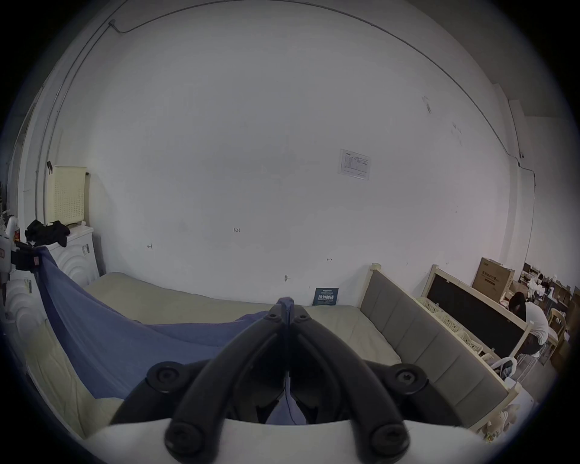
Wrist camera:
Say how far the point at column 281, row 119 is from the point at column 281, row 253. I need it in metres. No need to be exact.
about 0.82 m
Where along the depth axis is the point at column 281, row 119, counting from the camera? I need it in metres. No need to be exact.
about 0.88 m
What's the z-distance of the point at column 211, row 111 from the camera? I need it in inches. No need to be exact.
about 32 in
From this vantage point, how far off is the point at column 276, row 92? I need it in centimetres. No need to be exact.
about 83 cm
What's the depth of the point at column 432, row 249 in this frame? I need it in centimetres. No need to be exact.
about 122 cm
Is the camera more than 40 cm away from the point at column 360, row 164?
yes
